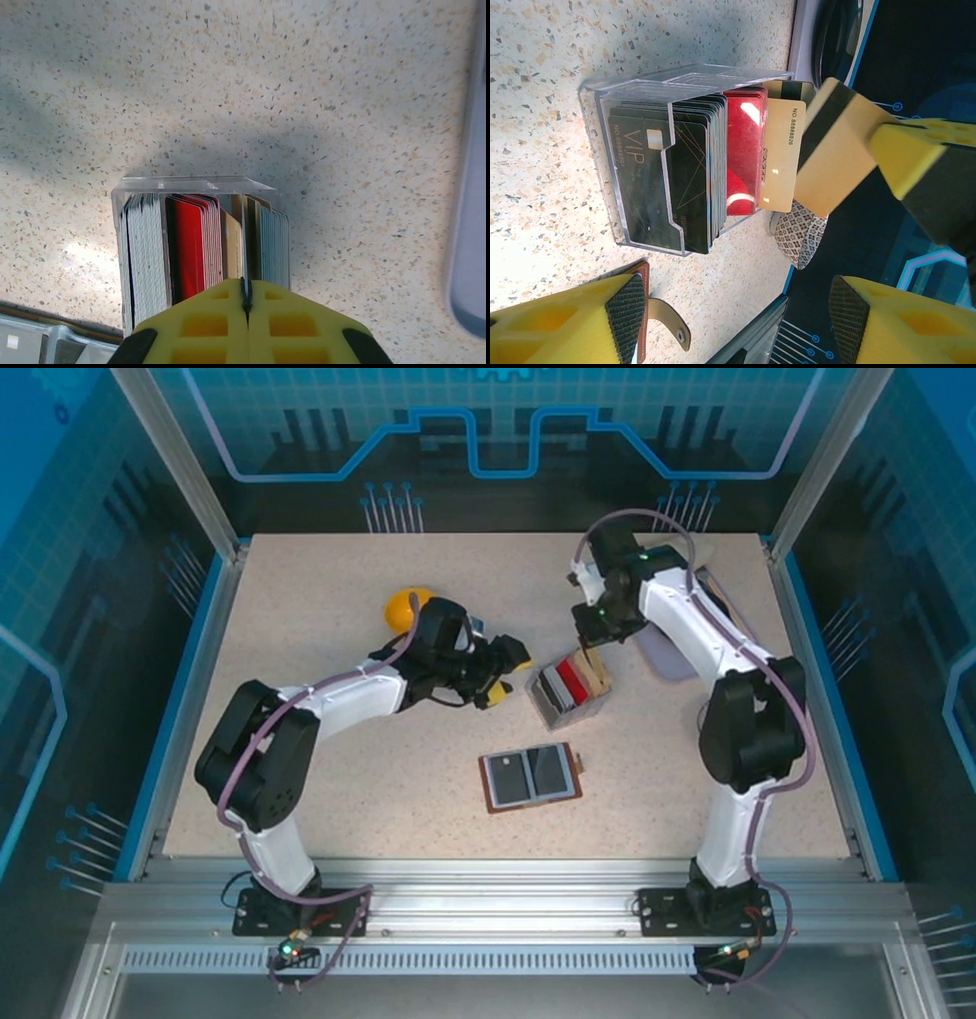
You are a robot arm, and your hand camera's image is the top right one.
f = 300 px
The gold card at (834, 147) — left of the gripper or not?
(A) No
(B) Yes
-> (A)
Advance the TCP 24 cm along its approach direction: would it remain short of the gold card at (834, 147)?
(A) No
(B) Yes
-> (A)
